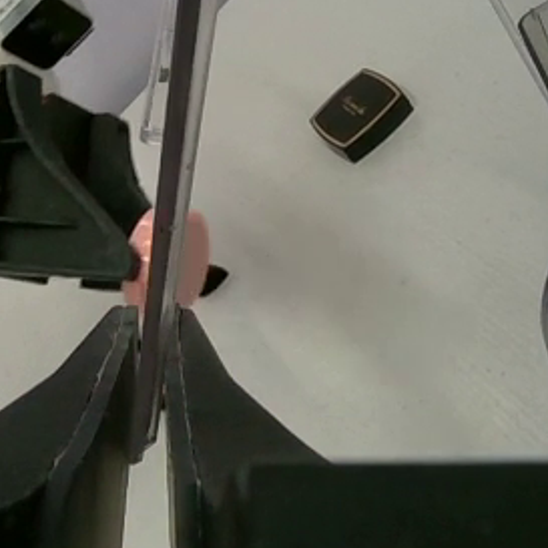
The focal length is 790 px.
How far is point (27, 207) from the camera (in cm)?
37.2
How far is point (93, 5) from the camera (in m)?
0.88
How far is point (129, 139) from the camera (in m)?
0.45
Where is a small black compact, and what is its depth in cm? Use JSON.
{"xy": [370, 105], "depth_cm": 60.3}
